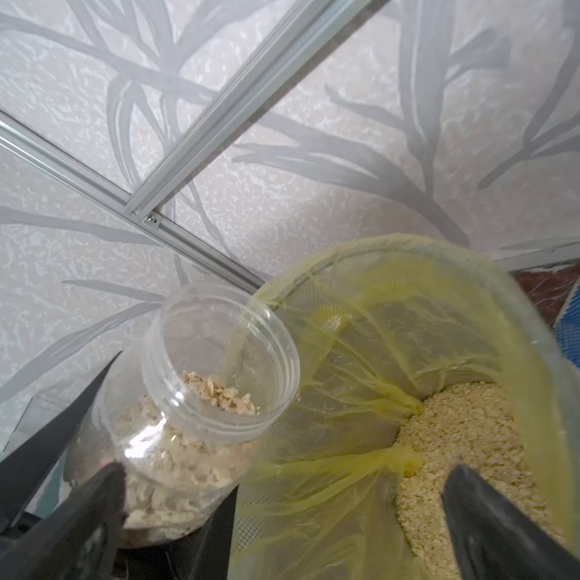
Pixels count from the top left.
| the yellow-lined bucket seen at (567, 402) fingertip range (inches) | 4.6 |
